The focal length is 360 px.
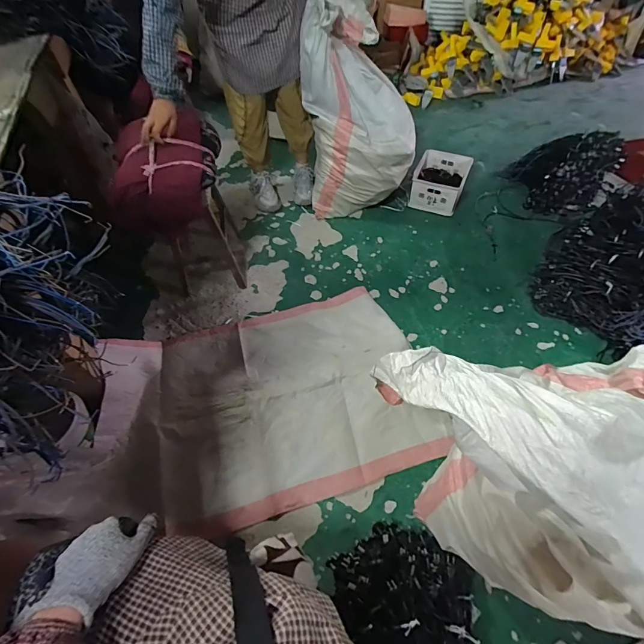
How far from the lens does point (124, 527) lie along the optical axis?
46.1 cm

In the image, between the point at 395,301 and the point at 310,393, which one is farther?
the point at 395,301

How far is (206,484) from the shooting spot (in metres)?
1.055

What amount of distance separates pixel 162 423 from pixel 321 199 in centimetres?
110.6

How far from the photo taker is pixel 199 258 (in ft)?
5.150

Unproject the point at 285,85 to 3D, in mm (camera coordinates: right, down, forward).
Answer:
(-134, -875, 1340)

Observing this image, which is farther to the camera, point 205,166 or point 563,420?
point 205,166

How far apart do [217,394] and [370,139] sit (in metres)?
1.096

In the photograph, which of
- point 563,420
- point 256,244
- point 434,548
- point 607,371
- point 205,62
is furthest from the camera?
point 205,62

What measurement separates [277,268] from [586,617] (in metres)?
1.303

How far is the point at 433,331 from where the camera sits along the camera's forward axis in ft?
4.371

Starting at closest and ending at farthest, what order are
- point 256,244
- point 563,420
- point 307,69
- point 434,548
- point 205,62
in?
point 563,420, point 434,548, point 307,69, point 256,244, point 205,62

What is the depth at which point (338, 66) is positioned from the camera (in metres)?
1.262

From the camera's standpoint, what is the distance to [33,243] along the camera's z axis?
1.583 feet

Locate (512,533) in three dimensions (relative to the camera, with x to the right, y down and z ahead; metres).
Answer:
(0.366, 0.407, 0.698)

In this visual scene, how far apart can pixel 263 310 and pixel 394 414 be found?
627 mm

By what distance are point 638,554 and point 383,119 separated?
4.570 ft

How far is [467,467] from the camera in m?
0.851

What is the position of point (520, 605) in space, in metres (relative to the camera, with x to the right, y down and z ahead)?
(0.484, 0.692, 0.883)

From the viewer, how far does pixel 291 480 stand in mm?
1061

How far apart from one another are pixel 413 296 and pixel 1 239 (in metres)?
1.251

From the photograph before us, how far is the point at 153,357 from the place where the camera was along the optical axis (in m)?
1.259

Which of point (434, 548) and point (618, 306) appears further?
point (618, 306)
